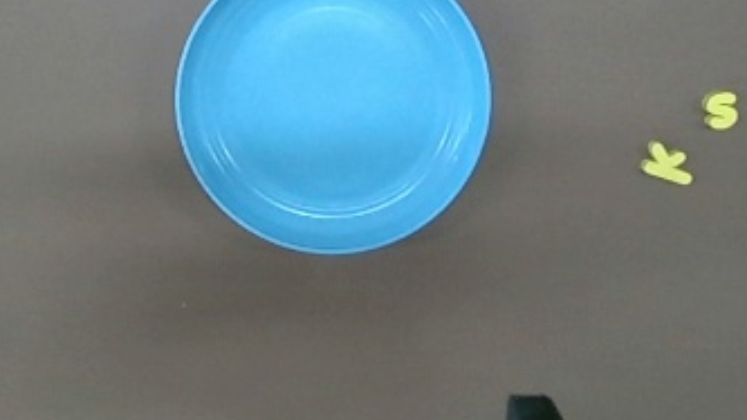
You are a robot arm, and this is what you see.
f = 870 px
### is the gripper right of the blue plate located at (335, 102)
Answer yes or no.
no

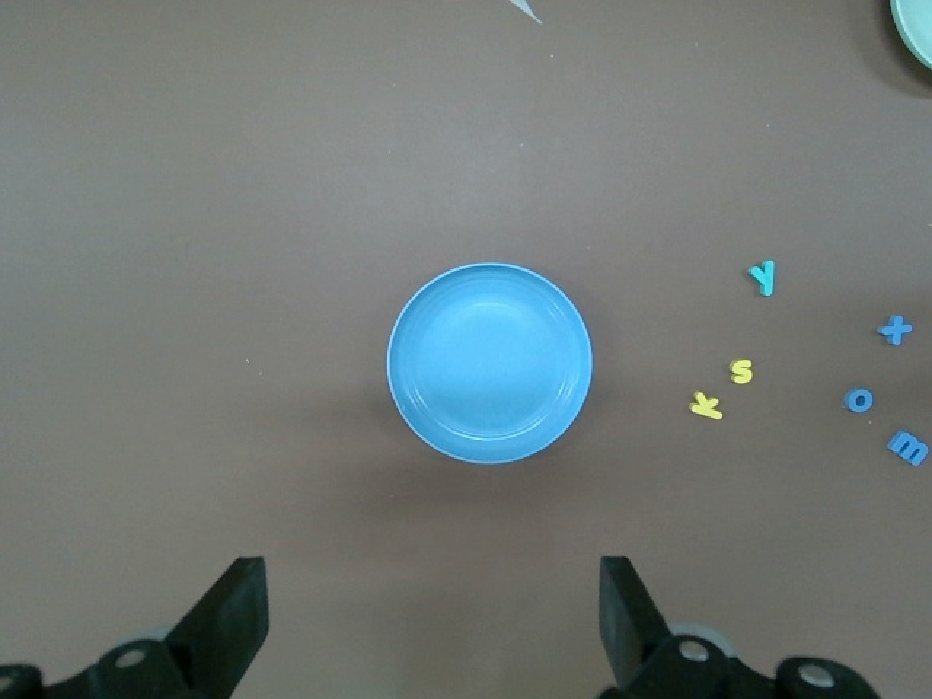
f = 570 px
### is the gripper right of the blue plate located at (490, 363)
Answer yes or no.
no

